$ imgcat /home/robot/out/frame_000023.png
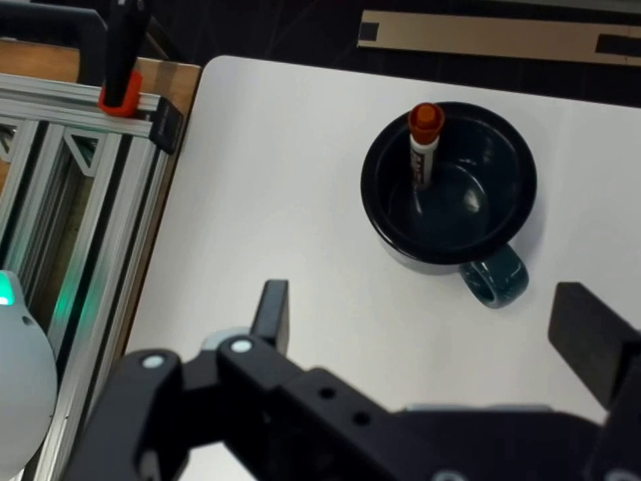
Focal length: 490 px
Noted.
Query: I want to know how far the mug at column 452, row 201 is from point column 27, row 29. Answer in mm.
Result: 409
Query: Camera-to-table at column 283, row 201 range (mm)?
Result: 406
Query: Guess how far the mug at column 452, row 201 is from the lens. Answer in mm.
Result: 374
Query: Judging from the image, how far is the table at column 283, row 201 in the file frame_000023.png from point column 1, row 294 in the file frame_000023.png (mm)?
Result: 221
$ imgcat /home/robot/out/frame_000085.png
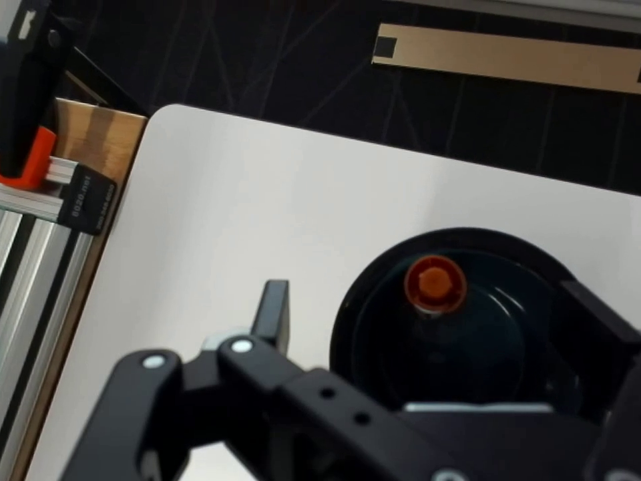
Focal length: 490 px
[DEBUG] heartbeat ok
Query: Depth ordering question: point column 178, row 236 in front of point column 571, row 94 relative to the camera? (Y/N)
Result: Y.
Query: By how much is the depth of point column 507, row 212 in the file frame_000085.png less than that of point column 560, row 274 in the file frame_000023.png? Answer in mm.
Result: 78
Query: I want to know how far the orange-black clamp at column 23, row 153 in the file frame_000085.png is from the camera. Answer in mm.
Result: 283
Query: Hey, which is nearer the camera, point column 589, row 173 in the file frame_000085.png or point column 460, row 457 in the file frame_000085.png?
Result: point column 460, row 457 in the file frame_000085.png
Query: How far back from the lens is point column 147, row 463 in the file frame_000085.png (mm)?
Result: 81
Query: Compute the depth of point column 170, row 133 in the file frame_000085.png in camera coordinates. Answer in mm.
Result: 329
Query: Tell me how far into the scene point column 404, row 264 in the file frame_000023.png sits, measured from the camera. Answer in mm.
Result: 374
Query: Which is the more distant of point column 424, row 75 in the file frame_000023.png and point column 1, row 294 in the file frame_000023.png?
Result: point column 424, row 75 in the file frame_000023.png
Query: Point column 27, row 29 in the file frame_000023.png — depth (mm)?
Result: 449
